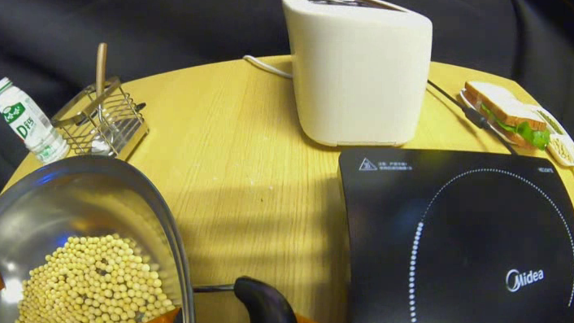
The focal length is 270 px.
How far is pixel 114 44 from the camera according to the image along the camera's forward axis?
0.51m

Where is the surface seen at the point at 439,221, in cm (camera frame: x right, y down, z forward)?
(10.7, 4.0, 15.4)

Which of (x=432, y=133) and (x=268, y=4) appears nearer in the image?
(x=432, y=133)

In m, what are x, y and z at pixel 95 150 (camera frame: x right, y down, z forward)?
(-0.240, -0.026, 0.271)

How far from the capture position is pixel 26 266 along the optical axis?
0.14 m

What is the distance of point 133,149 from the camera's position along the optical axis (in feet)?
1.03

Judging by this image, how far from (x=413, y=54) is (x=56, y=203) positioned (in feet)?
1.14

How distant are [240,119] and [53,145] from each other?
308mm

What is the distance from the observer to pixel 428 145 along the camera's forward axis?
0.28 meters

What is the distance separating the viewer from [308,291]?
16.8cm

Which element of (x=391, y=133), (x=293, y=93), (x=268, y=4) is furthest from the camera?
(x=268, y=4)

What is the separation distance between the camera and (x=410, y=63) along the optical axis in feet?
0.65

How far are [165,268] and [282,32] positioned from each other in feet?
2.21

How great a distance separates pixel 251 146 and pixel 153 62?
1.666ft

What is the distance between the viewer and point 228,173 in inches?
10.42

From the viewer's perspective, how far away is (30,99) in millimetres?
251

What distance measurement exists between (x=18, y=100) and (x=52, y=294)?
32.7 centimetres

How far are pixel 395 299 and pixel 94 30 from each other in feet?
2.61

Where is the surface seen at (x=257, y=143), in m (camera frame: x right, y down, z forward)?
(-0.033, -0.023, 0.298)

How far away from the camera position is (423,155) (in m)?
0.20

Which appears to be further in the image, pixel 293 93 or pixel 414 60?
pixel 293 93

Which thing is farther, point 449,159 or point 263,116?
point 263,116

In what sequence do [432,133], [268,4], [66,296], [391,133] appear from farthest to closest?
[268,4], [432,133], [391,133], [66,296]
